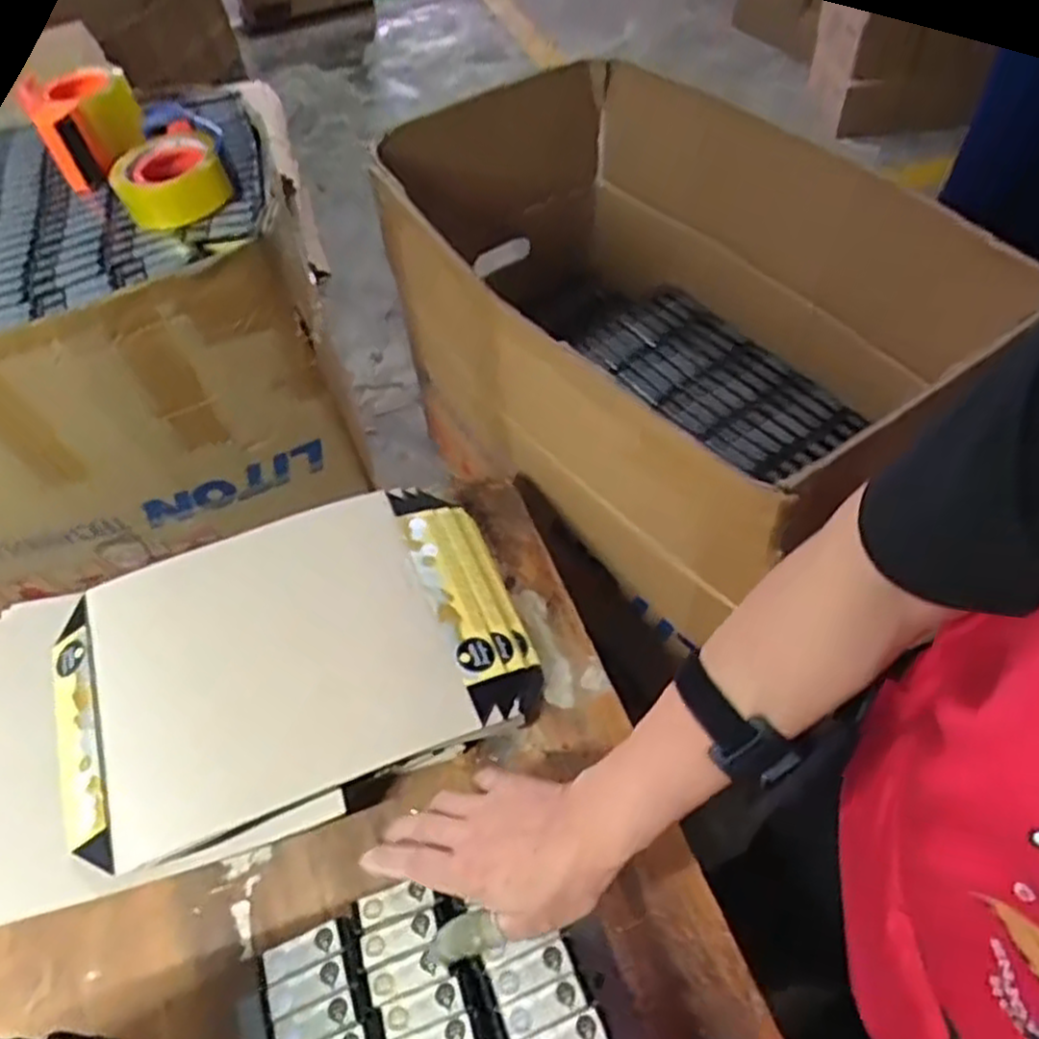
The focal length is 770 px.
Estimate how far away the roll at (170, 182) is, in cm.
75.4
